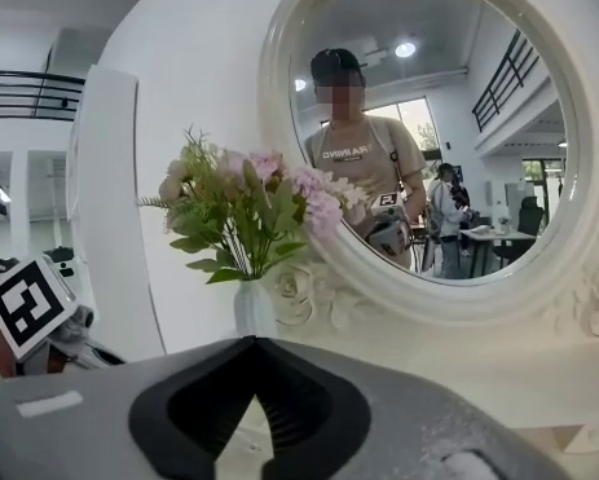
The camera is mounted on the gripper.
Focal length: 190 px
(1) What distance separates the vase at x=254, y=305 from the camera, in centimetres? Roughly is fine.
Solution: 25 cm
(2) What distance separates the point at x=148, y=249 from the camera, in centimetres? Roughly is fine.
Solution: 66 cm
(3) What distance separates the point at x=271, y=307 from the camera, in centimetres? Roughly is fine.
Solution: 26 cm
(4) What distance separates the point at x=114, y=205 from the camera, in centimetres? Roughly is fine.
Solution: 56 cm
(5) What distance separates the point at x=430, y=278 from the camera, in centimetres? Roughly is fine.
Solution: 24 cm
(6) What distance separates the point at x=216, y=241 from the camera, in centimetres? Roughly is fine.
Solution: 25 cm
